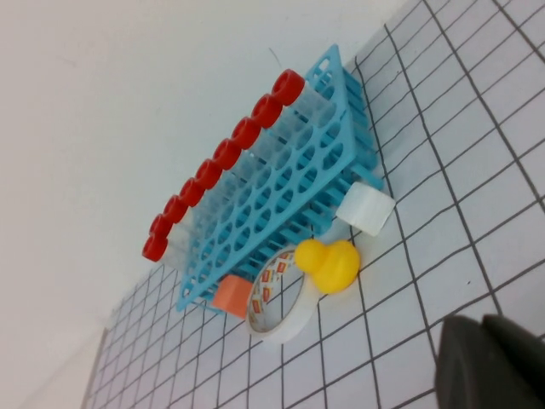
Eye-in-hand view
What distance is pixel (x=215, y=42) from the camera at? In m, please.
0.56 m
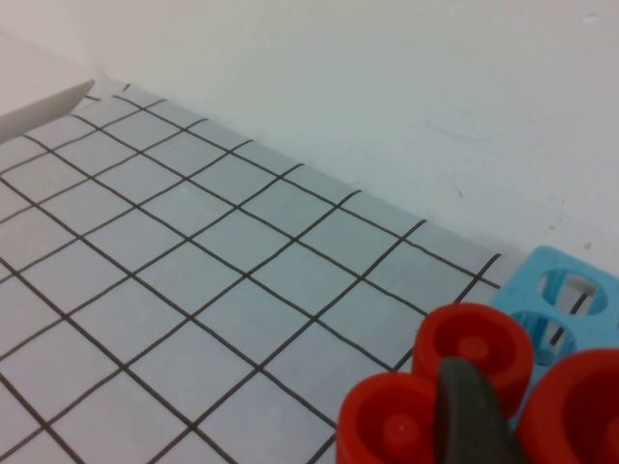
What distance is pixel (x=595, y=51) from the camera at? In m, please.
0.24 m
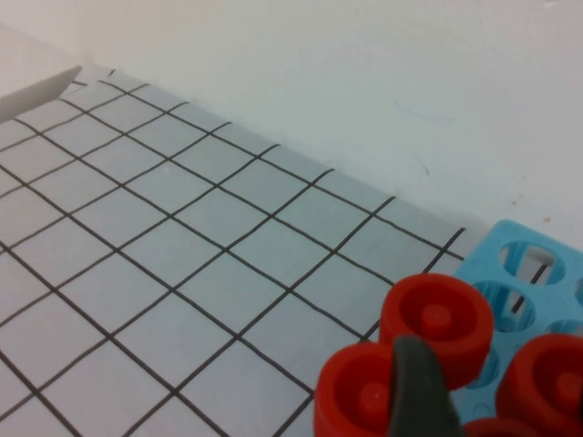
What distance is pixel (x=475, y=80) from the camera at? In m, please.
0.27 m
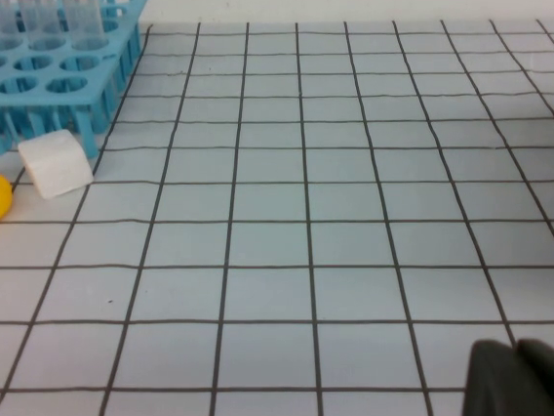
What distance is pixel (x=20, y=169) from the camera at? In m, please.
0.38 m
